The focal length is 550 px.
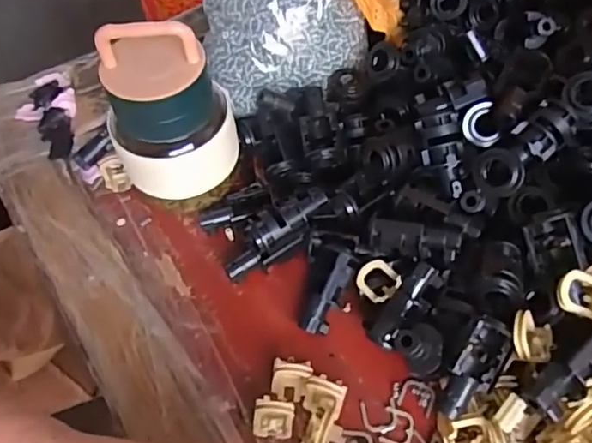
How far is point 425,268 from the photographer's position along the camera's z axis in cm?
31.3

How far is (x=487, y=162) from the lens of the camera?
12.06 inches

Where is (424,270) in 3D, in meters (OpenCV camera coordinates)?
(0.072, 0.027, 0.313)

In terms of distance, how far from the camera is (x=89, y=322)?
33.3 centimetres

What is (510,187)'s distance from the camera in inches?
11.85

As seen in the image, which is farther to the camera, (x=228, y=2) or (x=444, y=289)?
(x=228, y=2)

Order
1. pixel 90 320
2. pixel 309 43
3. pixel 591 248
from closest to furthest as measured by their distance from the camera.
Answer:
1. pixel 591 248
2. pixel 90 320
3. pixel 309 43

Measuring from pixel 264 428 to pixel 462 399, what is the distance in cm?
10.6

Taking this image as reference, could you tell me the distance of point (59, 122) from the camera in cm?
40.8

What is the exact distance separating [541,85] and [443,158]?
73 millimetres

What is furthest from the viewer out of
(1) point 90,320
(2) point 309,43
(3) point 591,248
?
(2) point 309,43

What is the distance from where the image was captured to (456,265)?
0.317m

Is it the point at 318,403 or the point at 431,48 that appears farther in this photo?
the point at 431,48

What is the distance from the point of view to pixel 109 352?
32.3cm

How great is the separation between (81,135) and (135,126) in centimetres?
11.1

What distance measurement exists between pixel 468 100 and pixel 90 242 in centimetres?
25.6

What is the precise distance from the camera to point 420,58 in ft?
1.181

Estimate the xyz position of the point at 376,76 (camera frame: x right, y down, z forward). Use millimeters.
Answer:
(53, -97, 365)

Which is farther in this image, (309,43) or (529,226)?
(309,43)

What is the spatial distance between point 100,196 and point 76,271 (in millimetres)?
68

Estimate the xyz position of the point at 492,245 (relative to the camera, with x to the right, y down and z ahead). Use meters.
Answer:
(0.109, 0.013, 0.310)

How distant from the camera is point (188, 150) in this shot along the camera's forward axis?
333 mm

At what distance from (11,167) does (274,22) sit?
0.212m
